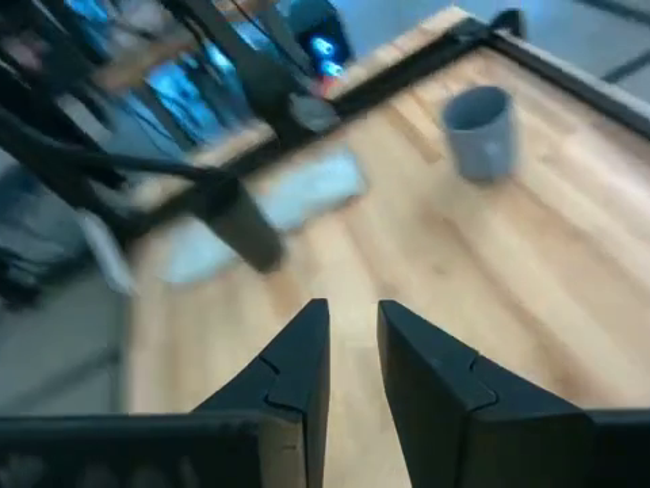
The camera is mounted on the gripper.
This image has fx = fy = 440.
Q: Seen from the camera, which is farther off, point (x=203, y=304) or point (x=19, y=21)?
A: Point (x=19, y=21)
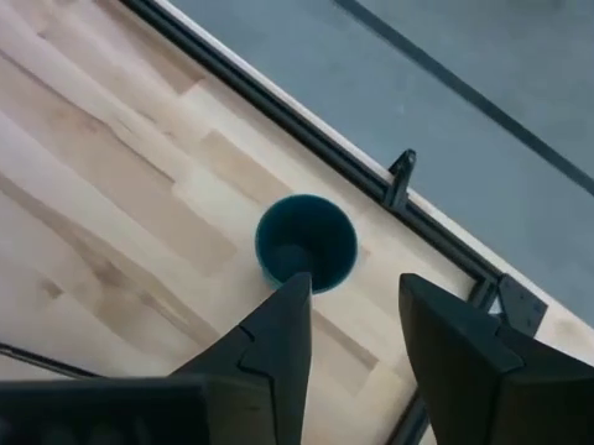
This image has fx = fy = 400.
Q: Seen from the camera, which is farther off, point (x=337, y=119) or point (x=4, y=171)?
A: Point (x=337, y=119)
